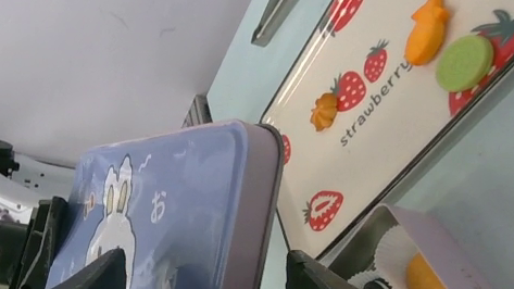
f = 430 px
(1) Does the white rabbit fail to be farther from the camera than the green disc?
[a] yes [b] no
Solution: a
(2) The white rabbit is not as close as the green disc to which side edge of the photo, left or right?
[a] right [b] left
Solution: a
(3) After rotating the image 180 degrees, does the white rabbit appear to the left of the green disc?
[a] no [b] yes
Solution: a
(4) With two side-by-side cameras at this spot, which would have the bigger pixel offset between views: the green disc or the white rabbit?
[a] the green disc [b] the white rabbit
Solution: b
